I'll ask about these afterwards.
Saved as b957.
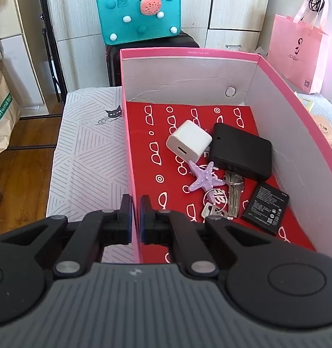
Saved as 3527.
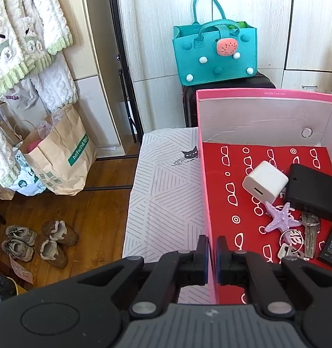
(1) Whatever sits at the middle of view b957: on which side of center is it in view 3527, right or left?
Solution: Right.
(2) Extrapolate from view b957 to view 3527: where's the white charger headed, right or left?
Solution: Right.
